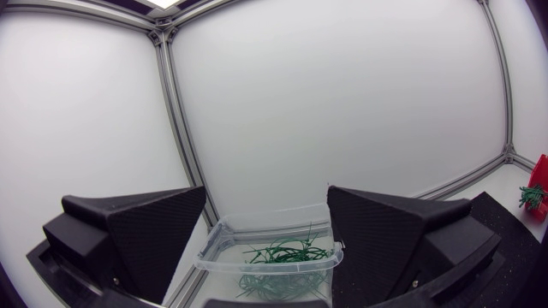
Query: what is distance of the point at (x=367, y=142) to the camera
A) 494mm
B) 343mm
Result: A
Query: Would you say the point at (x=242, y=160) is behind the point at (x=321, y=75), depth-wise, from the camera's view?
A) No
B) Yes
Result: B
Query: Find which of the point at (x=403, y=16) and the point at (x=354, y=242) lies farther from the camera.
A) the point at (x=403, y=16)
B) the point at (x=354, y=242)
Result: A
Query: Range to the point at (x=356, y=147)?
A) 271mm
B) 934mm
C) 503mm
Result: C
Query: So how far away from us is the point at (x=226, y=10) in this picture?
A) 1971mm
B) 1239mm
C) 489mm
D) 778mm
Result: C
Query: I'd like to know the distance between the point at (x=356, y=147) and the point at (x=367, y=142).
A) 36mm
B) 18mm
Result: A
